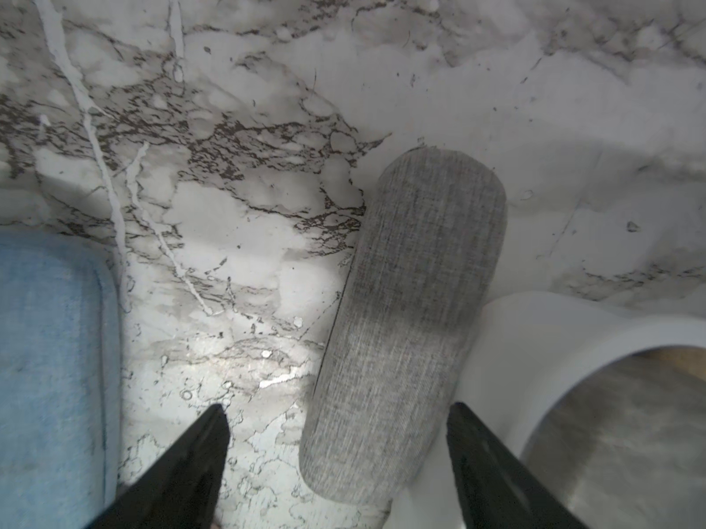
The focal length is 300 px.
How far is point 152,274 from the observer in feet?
0.458

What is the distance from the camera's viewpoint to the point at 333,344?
5.14 inches

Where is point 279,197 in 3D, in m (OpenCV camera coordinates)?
(-0.036, -0.030, 0.141)

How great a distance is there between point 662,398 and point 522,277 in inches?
2.91

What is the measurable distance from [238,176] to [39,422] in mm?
122

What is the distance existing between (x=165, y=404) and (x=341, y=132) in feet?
0.521

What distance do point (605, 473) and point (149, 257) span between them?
195 mm

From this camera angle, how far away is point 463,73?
140mm

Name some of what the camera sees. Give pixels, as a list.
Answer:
- grey glasses case (407, 320)

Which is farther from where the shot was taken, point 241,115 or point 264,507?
point 264,507

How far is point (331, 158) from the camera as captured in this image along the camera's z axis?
5.52 inches

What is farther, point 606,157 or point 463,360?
point 606,157

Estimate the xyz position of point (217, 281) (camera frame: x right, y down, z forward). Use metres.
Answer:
(-0.068, 0.008, 0.144)

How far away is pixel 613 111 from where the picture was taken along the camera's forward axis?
0.154 meters

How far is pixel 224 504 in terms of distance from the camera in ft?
0.266

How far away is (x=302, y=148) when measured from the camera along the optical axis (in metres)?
0.137

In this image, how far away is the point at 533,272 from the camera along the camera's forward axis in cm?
16.7

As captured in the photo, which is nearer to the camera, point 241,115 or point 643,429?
point 643,429
